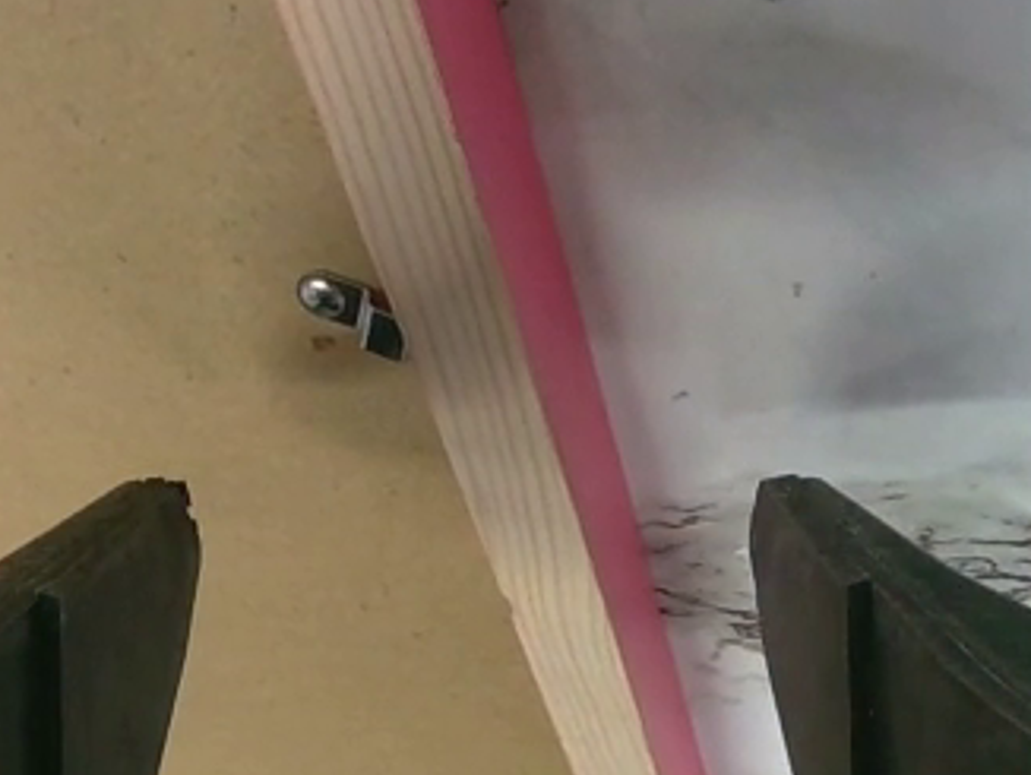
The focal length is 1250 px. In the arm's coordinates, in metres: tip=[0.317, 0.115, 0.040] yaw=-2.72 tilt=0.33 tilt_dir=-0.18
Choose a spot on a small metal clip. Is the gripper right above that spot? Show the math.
Small metal clip: pixel (330, 295)
Spot straight below the gripper: (486, 473)
Error right in the image: about -0.023 m
Error up in the image: about 0.014 m
Image right, in the arm's axes = (cos(yaw), sin(yaw)) = (cos(-2.72), sin(-2.72)) = (-0.912, -0.409)
Image up, in the arm's axes = (-sin(yaw), cos(yaw)) = (0.409, -0.912)
Move = error right * image right + error up * image up = -0.023 * (-0.912, -0.409) + 0.014 * (0.409, -0.912) = (0.027, -0.003) m
Target = tip + move = (0.317, 0.115) + (0.027, -0.003) = (0.344, 0.112) m
Distance to move = sqrt(0.027^2 + (-0.003)^2) = 0.027 m
Lined up (within 0.02 m)? 0.027 >= 0.02, so no
